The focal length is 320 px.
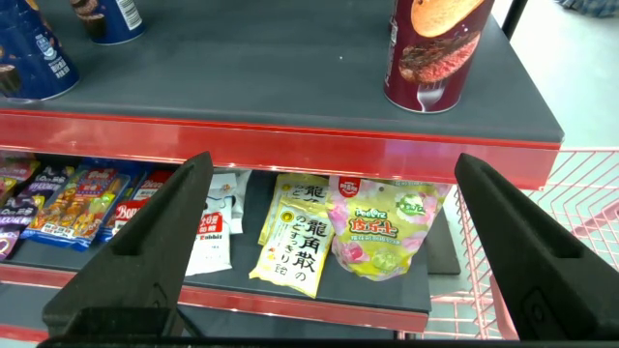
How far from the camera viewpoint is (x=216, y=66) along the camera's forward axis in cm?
33.3

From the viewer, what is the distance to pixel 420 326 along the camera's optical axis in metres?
0.569

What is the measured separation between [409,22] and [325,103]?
0.091 m

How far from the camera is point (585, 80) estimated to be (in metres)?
1.894

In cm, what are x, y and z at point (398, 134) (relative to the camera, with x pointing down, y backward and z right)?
(-3.2, -25.8, 7.6)

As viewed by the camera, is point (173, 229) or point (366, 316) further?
point (366, 316)

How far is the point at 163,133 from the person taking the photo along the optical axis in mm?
280

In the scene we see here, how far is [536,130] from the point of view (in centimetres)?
24.5

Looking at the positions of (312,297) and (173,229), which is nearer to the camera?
(173,229)

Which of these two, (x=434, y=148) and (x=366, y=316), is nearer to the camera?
(x=434, y=148)

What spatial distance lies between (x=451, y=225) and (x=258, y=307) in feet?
2.685

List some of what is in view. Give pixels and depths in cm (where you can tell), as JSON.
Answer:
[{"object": "maroon can", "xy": [435, 48], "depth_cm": 22.6}, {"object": "pink wire cart", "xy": [472, 311]}]

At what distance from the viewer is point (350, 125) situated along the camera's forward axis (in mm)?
262

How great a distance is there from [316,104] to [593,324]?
0.238m

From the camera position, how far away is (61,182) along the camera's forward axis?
0.764m

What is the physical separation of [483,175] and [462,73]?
16.8 cm

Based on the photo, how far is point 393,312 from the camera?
1.851 feet

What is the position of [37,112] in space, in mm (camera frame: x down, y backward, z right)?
(-57, -293, -248)
